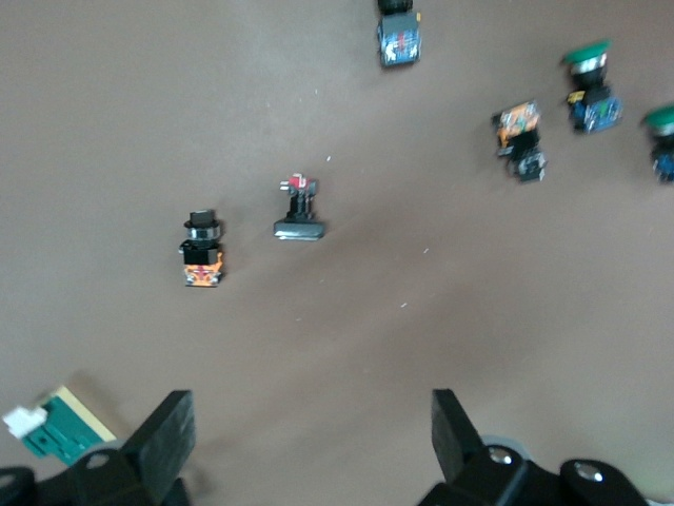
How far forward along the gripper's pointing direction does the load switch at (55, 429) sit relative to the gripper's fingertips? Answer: 0.26 metres
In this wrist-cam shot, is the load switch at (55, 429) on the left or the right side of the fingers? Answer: Left
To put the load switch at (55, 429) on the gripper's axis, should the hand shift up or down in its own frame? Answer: Down
